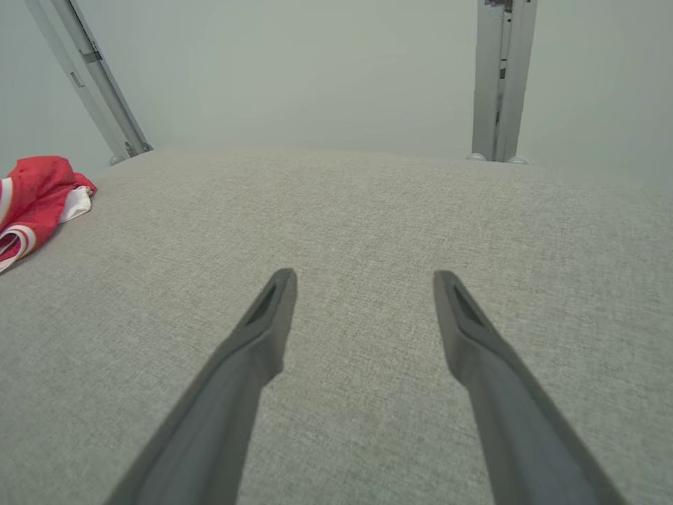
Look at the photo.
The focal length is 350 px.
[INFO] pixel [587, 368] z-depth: 14.7 centimeters
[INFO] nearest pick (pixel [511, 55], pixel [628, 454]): pixel [628, 454]
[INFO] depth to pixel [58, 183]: 38.8 centimeters
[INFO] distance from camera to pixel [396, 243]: 23.8 centimeters
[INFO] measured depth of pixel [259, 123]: 81.6 centimeters
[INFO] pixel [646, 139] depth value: 46.4 centimeters
